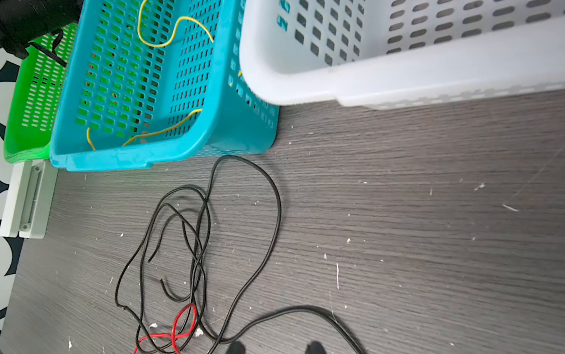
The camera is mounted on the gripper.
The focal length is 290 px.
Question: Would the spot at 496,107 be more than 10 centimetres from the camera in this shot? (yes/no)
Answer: Yes

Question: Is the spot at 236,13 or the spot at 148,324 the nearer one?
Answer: The spot at 236,13

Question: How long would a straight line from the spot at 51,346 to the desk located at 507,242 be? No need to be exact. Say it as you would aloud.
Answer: Sixty-one centimetres

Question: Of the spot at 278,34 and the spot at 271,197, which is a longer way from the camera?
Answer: The spot at 271,197

